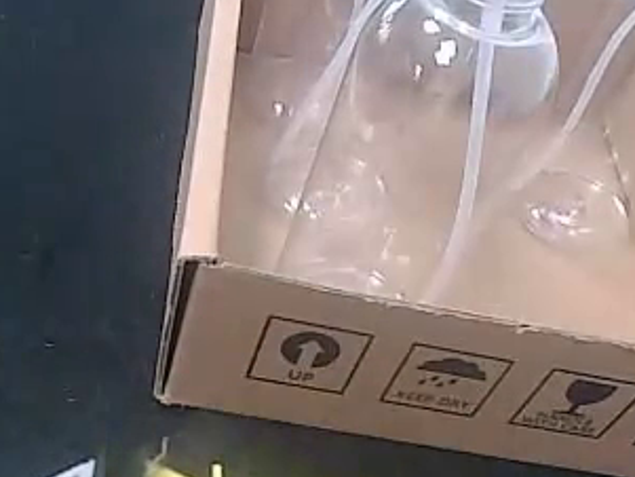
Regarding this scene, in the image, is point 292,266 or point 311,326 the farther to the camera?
point 292,266

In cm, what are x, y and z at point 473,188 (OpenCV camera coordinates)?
(3.4, -1.1, 21.9)

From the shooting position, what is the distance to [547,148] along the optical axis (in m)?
0.330

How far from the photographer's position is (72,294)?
0.796ft

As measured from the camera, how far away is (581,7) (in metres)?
0.327

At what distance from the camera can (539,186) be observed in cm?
31.8

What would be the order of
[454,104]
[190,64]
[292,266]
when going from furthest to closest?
[190,64] → [292,266] → [454,104]

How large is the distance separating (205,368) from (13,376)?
0.048 meters

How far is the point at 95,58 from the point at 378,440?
154 mm

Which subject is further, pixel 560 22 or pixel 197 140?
pixel 560 22

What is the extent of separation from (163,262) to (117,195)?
2.7 cm

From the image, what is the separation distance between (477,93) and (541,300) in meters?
0.100

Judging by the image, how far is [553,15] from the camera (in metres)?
0.329

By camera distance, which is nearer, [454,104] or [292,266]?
[454,104]

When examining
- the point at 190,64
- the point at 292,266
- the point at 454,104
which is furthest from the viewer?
the point at 190,64

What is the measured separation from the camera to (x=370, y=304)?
0.199 metres

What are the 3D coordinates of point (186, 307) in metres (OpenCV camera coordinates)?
(-0.028, 0.014, 0.201)

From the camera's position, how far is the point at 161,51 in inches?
12.49

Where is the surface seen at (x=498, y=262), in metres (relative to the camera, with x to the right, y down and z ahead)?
(0.053, 0.007, 0.290)

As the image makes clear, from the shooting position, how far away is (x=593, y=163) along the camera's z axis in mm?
330

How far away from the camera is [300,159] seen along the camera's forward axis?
29.7 centimetres

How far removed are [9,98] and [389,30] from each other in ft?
0.443

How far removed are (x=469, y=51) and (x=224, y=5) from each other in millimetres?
81
